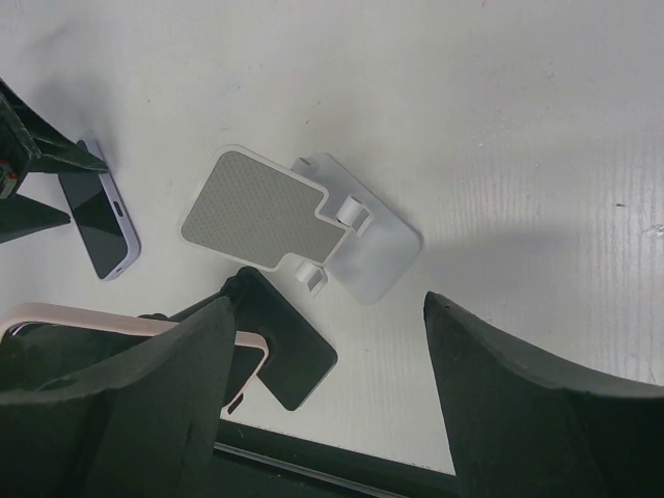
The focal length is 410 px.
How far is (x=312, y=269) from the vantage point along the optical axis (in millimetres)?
263

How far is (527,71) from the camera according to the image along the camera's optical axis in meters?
0.24

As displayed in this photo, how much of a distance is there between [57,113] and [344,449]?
0.49 meters

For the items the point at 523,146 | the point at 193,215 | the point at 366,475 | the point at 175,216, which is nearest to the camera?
the point at 193,215

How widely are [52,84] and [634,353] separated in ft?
2.04

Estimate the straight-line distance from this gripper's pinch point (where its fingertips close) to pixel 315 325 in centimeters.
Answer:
18.0

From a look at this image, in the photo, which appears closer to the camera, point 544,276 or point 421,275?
point 544,276

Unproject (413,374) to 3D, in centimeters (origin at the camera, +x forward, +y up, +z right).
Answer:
(28.9, -8.5, 5.7)

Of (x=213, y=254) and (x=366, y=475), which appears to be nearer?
(x=366, y=475)

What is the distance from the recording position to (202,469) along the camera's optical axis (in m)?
0.11

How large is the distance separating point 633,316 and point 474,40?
0.616 ft

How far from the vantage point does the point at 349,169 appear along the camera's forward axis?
299 mm

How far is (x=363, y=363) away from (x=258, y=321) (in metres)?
0.10

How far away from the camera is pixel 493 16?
0.801 feet

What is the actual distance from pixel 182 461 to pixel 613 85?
266mm

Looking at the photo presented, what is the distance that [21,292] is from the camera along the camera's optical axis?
1.817 ft

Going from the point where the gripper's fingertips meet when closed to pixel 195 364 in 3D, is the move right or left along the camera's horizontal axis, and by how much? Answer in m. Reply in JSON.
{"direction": "left", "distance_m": 0.035}

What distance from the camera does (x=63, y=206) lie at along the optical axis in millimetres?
484

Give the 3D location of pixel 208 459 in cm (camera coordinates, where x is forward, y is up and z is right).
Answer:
(11.6, -5.9, -3.6)

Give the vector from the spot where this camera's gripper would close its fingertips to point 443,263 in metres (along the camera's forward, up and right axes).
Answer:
(0.122, 0.012, 0.075)

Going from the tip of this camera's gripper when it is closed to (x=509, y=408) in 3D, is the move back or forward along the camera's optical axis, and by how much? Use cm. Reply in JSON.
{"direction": "back", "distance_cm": 7.2}

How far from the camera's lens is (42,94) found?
49.1cm

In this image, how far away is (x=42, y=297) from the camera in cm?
52.9

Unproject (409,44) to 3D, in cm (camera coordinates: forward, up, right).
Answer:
(27.0, 14.1, 5.1)

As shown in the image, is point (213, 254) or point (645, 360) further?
point (213, 254)

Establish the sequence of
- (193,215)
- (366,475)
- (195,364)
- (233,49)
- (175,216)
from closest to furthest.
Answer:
(195,364)
(193,215)
(366,475)
(233,49)
(175,216)

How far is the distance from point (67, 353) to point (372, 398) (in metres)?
0.20
